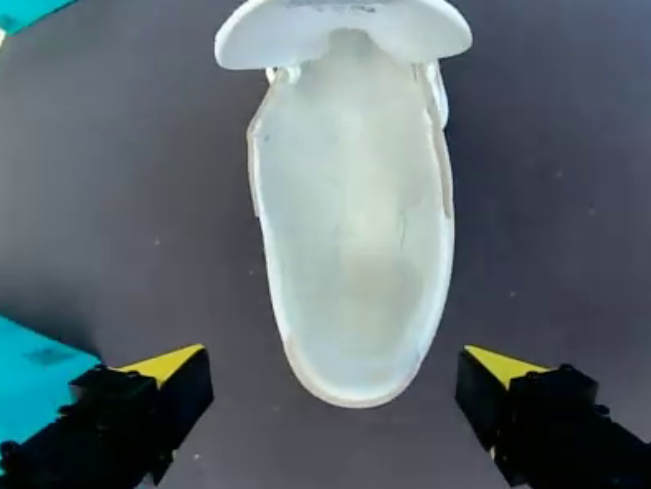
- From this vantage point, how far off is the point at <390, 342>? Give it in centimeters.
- 13.7 cm.
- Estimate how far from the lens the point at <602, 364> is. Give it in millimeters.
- 214 mm.
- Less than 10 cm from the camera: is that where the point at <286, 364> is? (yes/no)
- No.
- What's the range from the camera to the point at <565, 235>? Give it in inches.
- 8.6 in.
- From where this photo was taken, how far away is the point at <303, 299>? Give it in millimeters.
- 143 mm.
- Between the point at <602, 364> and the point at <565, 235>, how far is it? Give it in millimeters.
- 122 mm.
